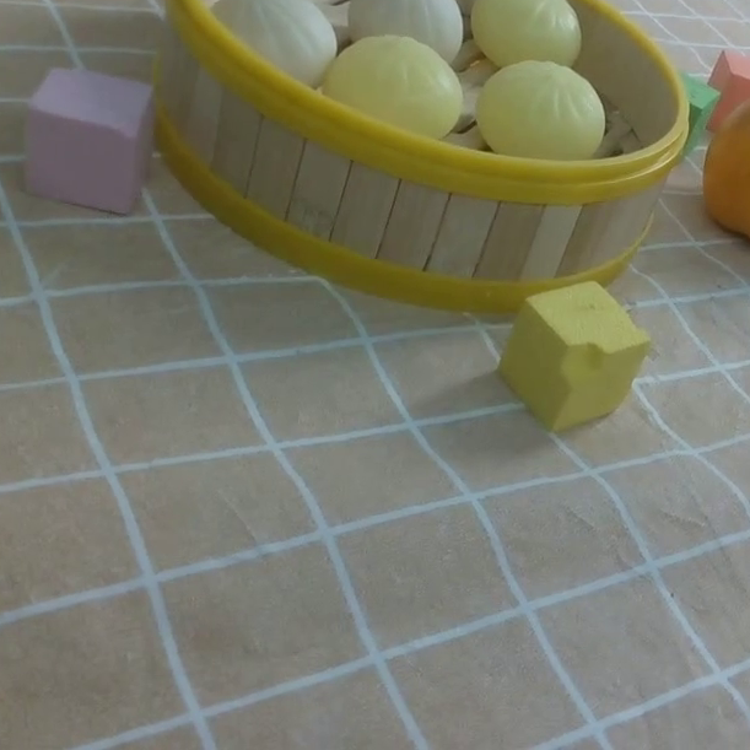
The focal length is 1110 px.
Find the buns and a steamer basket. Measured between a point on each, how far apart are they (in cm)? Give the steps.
Buns: pixel (392, 84), depth ~ 42.2 cm
Steamer basket: pixel (404, 224), depth ~ 39.9 cm
Gap in the image plane ~ 5.6 cm
Depth gap = 42.2 - 39.9 = 2.3 cm
Total distance = sqrt(gap in the image plane**2 + depth gap**2) = sqrt(5.6**2 + 2.3**2) = 6.1 cm
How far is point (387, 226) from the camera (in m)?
0.40
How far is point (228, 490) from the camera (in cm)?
31.9
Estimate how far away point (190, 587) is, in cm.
28.9
